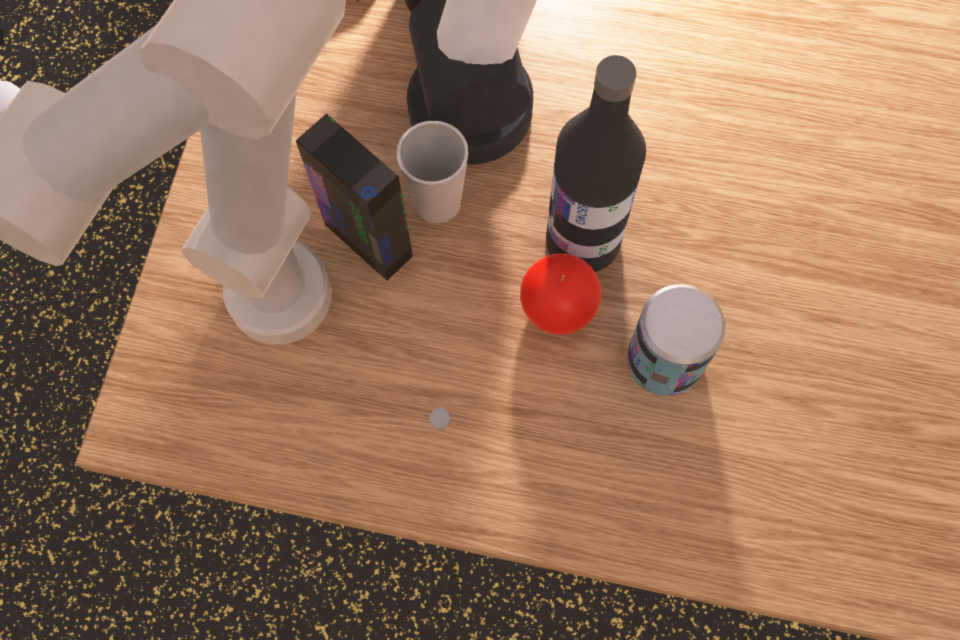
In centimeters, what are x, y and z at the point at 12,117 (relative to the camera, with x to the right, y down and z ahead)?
(-27.8, -12.1, 63.0)

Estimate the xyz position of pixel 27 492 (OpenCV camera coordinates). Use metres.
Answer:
(-0.773, 0.295, 1.807)

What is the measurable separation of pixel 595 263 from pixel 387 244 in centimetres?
20.5

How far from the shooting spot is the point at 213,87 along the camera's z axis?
54.7cm

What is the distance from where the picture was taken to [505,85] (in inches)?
38.76

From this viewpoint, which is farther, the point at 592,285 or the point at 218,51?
the point at 592,285

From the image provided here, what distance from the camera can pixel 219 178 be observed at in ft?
2.348

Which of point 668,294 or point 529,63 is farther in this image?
point 529,63

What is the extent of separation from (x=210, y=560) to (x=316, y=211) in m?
0.900

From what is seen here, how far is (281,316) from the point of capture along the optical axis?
1006 mm

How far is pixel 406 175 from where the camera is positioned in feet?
3.208

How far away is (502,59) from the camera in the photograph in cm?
97.6

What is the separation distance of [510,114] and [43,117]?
514 mm

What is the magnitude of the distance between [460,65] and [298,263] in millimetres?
238

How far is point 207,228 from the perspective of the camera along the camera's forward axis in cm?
87.0

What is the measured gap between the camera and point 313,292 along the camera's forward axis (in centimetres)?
101.4

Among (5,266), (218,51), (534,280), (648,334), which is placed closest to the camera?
(218,51)
